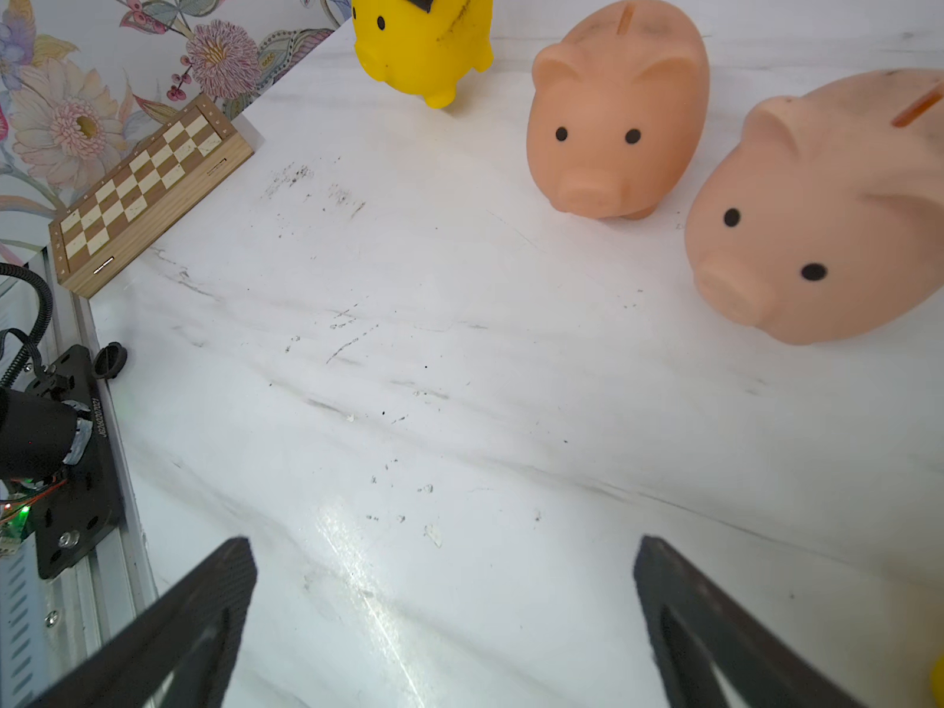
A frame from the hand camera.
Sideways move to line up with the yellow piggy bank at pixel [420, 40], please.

17 mm left

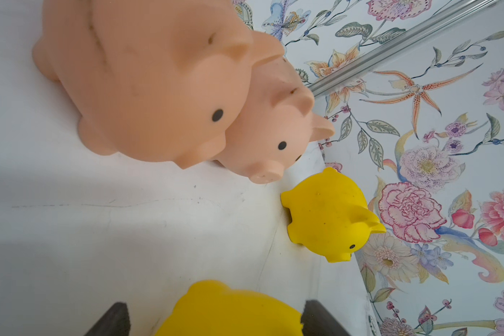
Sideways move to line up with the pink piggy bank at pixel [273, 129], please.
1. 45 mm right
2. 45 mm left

1. 45 mm right

